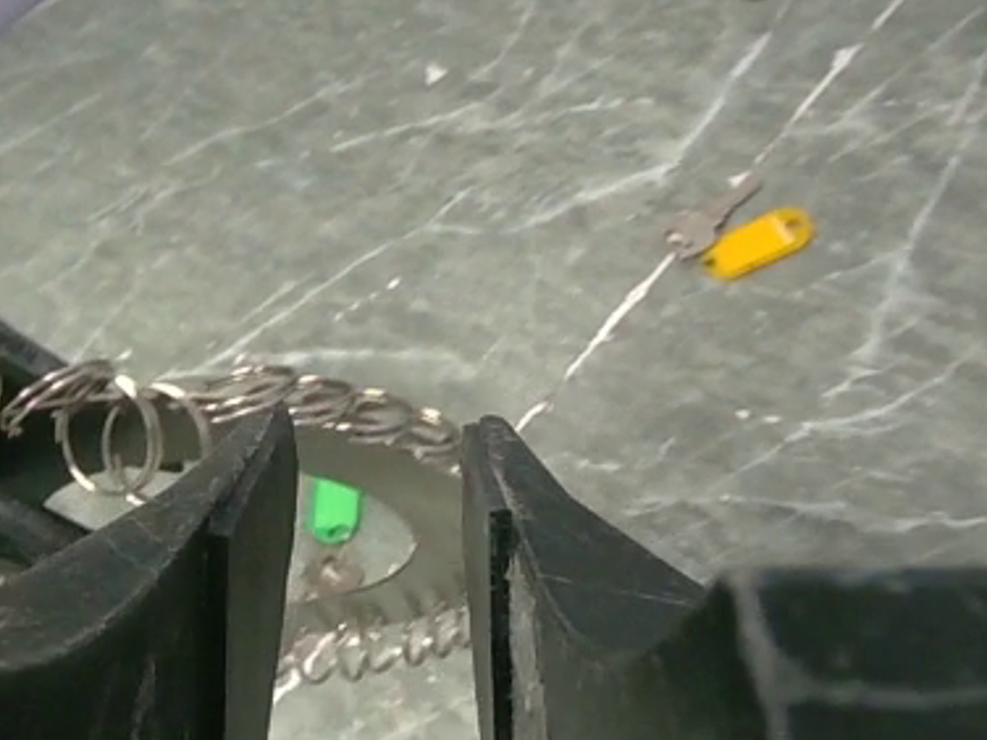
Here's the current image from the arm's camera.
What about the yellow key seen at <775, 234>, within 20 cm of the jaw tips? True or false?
false
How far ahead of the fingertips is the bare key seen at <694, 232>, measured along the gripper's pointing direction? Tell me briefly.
23.3 cm from the fingertips.
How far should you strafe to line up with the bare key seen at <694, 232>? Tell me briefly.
Around 12.4 cm to the right.
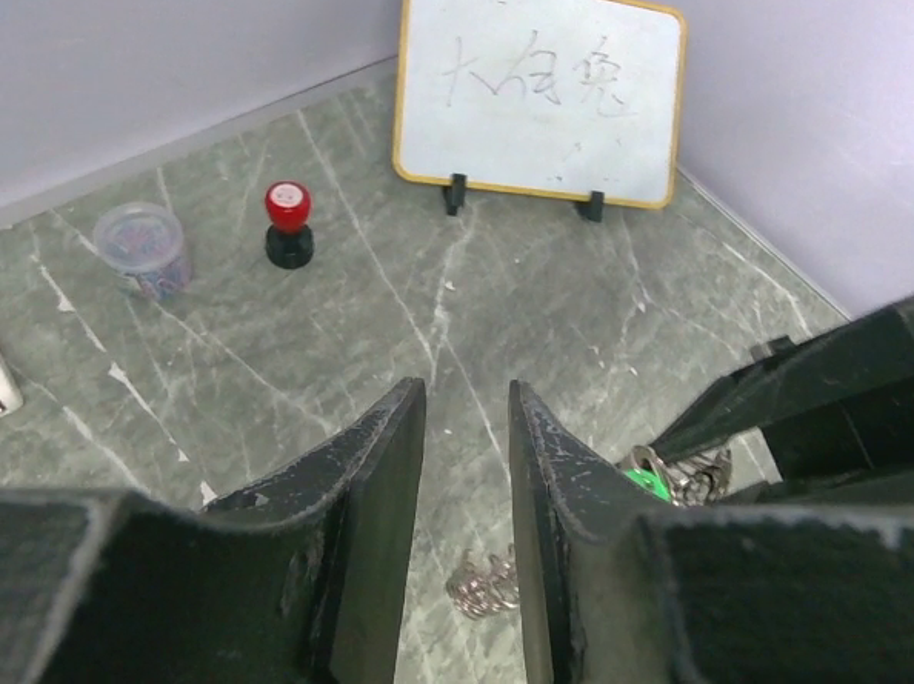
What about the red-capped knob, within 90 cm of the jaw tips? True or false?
true
